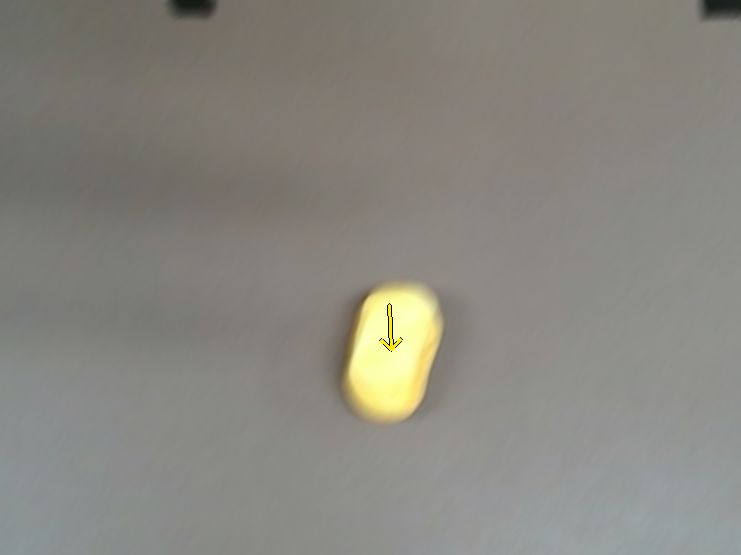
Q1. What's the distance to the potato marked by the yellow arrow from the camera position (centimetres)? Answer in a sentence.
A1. In camera coordinates, the potato marked by the yellow arrow has a depth of 56.4cm.

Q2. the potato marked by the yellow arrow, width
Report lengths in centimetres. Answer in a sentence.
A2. The span of the potato marked by the yellow arrow from edge to edge is 5.7cm.

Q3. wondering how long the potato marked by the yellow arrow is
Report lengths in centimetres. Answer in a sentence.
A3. Along its longest axis, the potato marked by the yellow arrow measures 9.4cm.

